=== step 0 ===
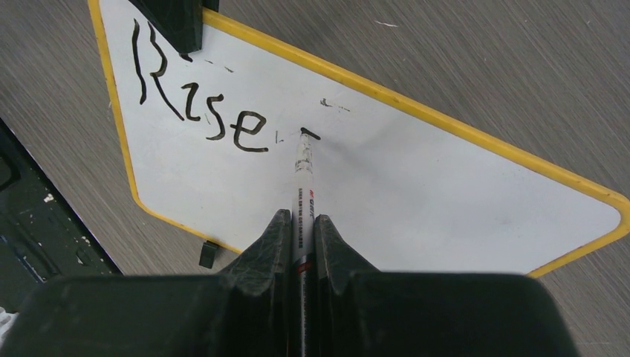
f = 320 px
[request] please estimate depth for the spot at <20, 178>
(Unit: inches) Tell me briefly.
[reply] I'd estimate 12.5 in.
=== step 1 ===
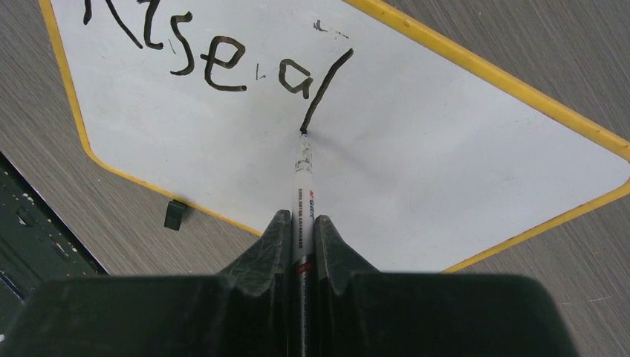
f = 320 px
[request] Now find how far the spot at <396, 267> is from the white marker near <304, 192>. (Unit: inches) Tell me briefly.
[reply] Straight line: 6.2 in.
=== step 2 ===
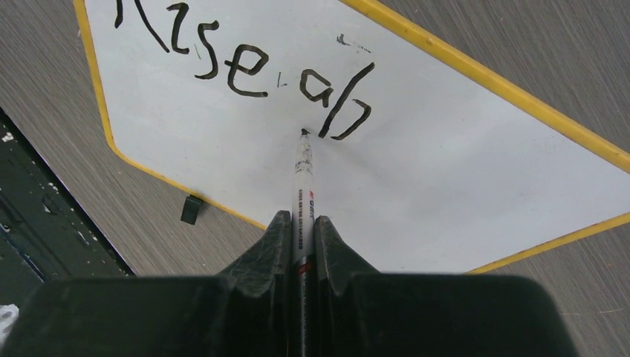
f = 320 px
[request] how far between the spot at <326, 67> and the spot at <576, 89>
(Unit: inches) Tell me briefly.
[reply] 12.9 in
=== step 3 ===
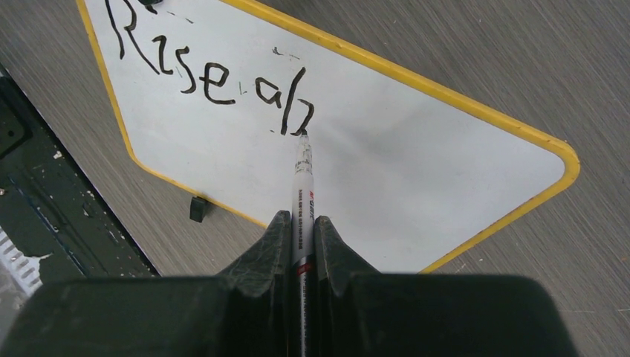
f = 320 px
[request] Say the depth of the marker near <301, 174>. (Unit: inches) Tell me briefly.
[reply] The camera is 6.0 in from the marker near <301, 174>.
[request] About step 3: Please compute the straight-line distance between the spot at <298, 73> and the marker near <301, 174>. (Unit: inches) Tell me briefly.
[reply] Roughly 2.4 in.
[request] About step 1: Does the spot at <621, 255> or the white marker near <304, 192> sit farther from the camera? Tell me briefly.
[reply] The spot at <621, 255>, I'd say.
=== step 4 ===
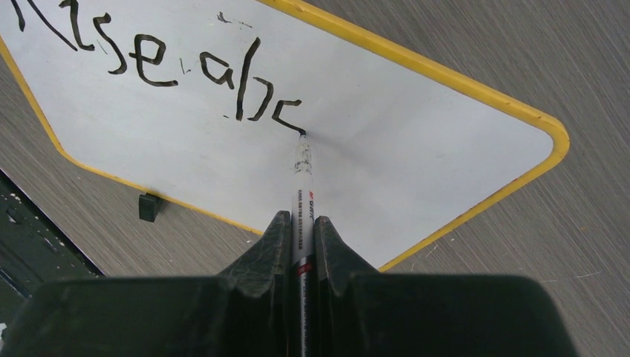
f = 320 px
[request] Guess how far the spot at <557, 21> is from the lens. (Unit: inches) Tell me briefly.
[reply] Maybe 12.7 in.
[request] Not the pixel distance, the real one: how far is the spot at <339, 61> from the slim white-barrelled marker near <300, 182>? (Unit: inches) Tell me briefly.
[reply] Roughly 2.2 in.
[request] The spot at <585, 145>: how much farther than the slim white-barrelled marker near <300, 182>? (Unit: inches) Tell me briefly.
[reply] Just about 7.5 in.
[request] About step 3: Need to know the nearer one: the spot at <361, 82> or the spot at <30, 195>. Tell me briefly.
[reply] The spot at <361, 82> is in front.
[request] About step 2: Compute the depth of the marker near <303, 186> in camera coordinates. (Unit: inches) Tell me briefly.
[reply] Estimated at 5.8 in.
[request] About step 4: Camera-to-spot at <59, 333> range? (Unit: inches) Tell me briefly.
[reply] Around 1.2 in.
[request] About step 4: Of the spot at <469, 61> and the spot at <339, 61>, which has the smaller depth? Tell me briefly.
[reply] The spot at <339, 61> is in front.
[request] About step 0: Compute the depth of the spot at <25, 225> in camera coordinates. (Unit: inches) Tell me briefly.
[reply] 12.5 in or so.
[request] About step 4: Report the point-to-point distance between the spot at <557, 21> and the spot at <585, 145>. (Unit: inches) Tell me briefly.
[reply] About 5.2 in.
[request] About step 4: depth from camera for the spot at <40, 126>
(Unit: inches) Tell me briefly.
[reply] Depth: 11.5 in.
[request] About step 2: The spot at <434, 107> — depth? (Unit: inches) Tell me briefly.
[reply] The camera is 5.8 in from the spot at <434, 107>.
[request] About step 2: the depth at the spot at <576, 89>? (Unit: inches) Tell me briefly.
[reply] It's 13.0 in away.
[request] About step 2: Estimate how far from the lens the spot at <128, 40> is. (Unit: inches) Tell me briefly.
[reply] 6.7 in, roughly.
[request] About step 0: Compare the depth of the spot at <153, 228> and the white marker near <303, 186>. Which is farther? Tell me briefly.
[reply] The spot at <153, 228> is deeper.
